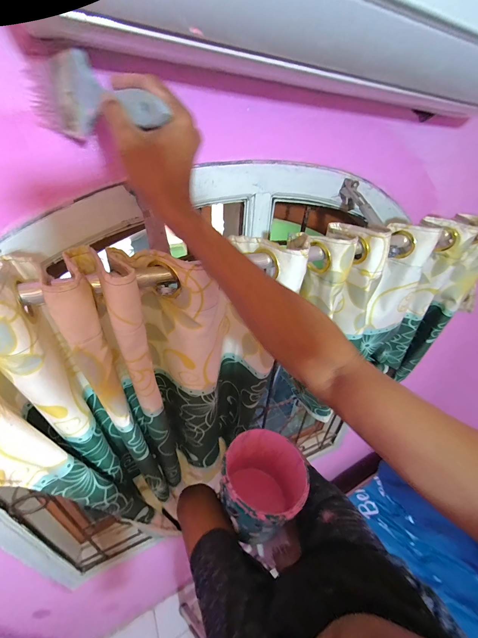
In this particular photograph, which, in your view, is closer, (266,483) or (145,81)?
(145,81)

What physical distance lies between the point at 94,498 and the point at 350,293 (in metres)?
0.567

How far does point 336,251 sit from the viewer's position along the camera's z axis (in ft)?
1.295

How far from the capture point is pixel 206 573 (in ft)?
1.450

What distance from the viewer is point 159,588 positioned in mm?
1679

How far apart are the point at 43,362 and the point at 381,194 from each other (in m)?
0.691

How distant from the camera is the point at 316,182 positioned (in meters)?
0.496

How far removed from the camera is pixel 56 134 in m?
0.307

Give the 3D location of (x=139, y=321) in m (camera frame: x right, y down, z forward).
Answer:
(-0.116, 0.003, 0.307)

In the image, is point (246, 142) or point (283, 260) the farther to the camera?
point (246, 142)

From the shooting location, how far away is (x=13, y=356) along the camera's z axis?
266 mm

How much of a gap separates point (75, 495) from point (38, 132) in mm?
489

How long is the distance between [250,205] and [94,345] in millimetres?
345

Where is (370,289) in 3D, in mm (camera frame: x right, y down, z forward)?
(238, -54, 475)

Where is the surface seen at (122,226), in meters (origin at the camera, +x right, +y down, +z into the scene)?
(-0.177, -0.141, 0.399)

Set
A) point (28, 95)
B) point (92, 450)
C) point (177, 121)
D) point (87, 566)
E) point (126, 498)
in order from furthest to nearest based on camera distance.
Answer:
point (87, 566), point (126, 498), point (92, 450), point (28, 95), point (177, 121)

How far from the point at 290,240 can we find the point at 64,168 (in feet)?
1.053

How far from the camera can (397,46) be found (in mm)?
449

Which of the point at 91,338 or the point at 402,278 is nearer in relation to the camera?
the point at 91,338

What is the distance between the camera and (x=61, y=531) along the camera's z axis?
98.5 cm

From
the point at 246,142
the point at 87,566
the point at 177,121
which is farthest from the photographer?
the point at 87,566

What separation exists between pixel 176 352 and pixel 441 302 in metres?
0.713

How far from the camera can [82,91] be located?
25.9cm
